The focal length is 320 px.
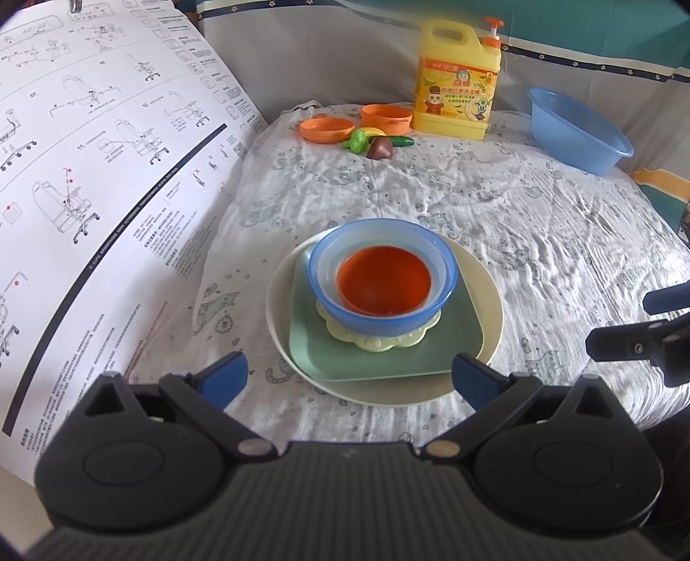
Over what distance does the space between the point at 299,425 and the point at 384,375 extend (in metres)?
0.07

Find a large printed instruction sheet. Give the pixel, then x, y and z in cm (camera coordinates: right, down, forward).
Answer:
(86, 172), at (-28.0, -11.1, 24.4)

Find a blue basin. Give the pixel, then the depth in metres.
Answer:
[578,131], 0.430 metres

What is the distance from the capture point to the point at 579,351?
224mm

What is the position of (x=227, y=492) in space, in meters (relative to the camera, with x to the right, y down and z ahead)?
(-0.022, 0.039, 0.045)

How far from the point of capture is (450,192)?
0.40m

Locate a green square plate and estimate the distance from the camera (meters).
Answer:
(371,362), 0.216 meters

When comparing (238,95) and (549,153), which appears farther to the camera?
(238,95)

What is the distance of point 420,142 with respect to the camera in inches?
19.74

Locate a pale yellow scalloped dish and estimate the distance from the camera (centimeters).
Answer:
(379, 341), 21.9 centimeters

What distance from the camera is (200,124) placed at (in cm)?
43.2

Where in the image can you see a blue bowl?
(328, 297)

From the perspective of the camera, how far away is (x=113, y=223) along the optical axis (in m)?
0.26

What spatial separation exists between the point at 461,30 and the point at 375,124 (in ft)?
0.80

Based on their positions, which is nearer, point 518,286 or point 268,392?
point 268,392

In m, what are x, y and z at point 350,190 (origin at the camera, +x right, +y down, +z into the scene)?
(0.003, -0.109, 0.394)

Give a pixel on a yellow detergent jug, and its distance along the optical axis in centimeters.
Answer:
(456,82), 46.5 centimeters

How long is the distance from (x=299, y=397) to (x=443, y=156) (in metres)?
0.43

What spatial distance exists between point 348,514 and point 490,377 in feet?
0.26

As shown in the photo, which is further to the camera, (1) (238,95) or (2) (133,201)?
(1) (238,95)

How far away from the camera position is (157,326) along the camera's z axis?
0.902 feet

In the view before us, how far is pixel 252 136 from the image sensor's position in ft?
1.91

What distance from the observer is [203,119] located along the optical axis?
44.1 centimetres
